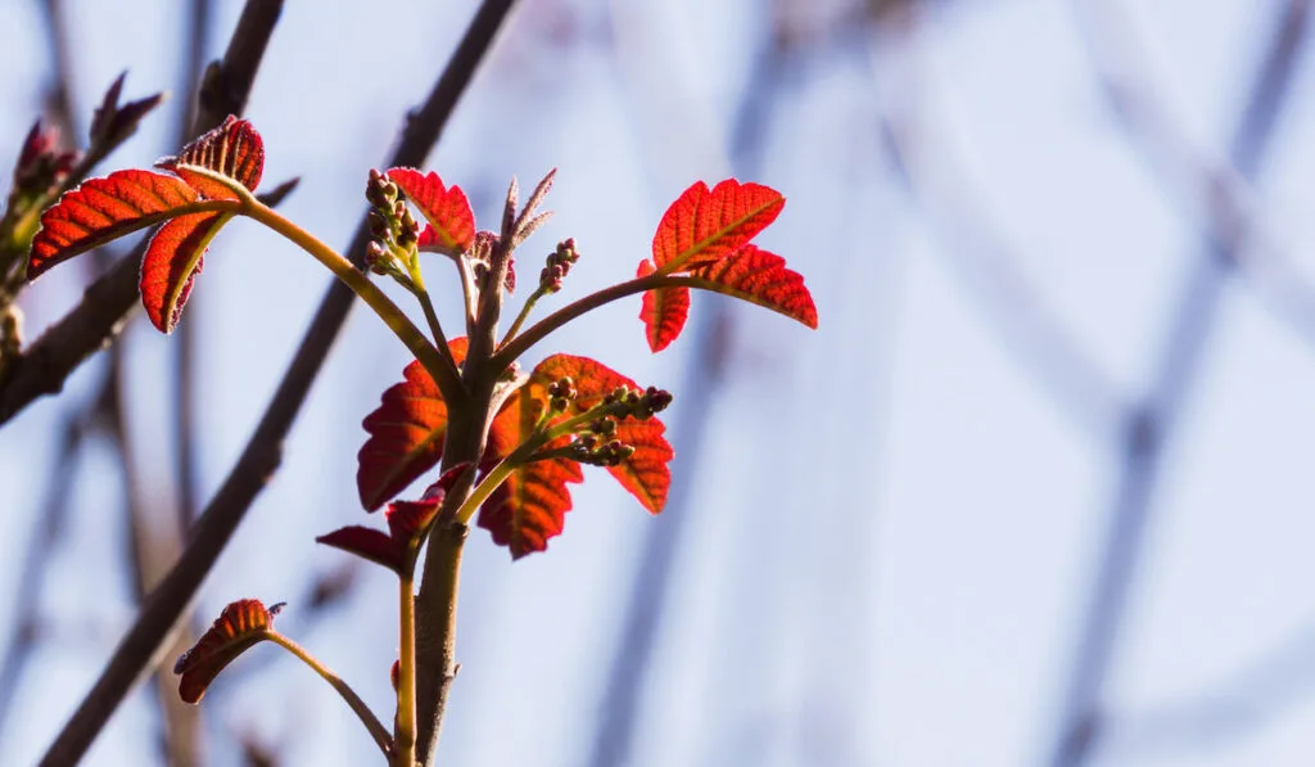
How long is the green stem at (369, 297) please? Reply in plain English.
Around 35 millimeters, longest side.

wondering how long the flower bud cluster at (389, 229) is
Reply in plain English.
About 14 millimeters.

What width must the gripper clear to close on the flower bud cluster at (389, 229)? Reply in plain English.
Around 6 millimeters across.

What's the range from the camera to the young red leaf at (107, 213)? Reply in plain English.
About 249 millimeters from the camera.

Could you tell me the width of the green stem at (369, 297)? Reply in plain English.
Probably around 2 millimeters.

